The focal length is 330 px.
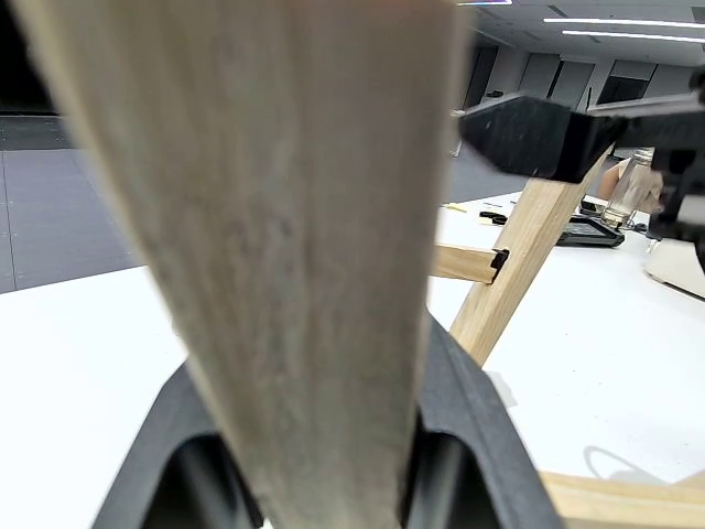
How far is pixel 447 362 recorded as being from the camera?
0.066 m

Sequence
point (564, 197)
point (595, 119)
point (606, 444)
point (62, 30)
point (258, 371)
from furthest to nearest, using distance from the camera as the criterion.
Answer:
1. point (606, 444)
2. point (564, 197)
3. point (595, 119)
4. point (258, 371)
5. point (62, 30)

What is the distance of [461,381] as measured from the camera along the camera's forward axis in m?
0.063

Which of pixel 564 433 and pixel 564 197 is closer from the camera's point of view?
pixel 564 197

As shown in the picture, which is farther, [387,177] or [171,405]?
[171,405]

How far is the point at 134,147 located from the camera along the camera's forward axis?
0.037m

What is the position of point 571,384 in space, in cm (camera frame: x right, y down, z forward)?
(22.7, 10.8, 34.1)

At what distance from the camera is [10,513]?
180 mm

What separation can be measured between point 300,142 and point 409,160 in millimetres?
13

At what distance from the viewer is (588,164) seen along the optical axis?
4.91 inches

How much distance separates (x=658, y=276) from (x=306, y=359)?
79.0 centimetres

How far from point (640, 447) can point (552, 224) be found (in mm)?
244

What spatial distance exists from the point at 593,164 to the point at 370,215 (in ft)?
0.414

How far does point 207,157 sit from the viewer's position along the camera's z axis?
0.038m

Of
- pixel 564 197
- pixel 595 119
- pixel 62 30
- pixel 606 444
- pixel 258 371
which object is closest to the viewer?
pixel 62 30

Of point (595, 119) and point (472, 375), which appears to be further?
point (595, 119)

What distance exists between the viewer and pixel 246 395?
54 millimetres

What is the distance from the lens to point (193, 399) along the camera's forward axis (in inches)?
2.43

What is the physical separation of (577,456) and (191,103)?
349 mm

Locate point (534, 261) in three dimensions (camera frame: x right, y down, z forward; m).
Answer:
(0.105, -0.009, 0.189)

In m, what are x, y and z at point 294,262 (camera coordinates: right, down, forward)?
(-0.007, -0.002, 0.045)

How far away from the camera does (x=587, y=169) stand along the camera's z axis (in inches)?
4.94

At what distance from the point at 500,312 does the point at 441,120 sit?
18.3 cm
